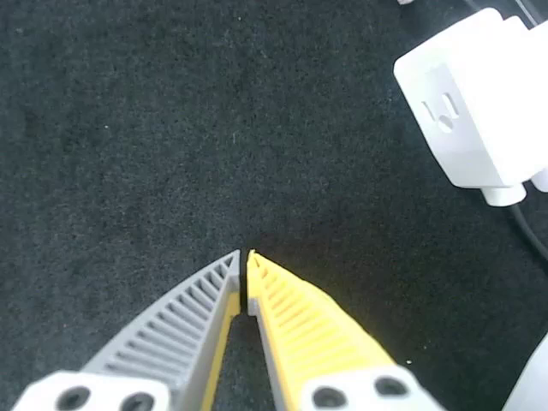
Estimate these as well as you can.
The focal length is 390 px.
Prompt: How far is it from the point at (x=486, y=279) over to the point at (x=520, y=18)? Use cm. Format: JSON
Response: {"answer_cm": 9.5}

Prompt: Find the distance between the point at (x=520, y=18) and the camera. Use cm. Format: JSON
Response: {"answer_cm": 14.0}

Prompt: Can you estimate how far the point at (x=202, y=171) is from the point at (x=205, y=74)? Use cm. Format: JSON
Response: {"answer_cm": 3.5}

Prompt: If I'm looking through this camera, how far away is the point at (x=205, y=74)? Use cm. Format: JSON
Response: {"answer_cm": 13.9}

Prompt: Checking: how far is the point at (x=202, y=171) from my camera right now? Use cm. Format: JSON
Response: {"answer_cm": 13.7}

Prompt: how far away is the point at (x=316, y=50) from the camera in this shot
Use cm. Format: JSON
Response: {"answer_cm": 14.0}

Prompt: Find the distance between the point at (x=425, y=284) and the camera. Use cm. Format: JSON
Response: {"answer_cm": 13.4}

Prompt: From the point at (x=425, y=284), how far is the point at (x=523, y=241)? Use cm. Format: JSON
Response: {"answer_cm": 3.7}

